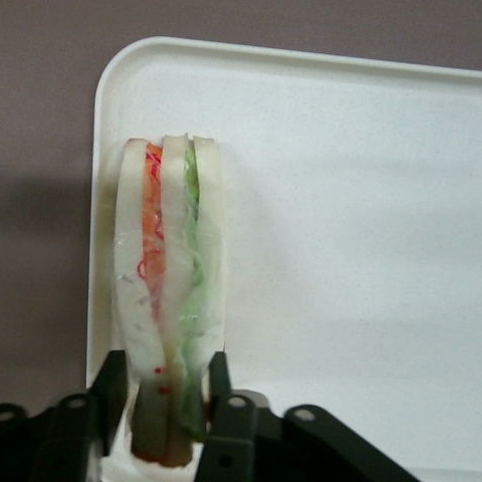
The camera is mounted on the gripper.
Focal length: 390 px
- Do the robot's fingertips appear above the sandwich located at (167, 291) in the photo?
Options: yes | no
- no
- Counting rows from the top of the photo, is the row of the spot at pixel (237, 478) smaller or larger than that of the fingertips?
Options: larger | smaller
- larger
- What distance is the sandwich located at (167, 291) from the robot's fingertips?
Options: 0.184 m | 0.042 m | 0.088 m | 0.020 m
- 0.042 m
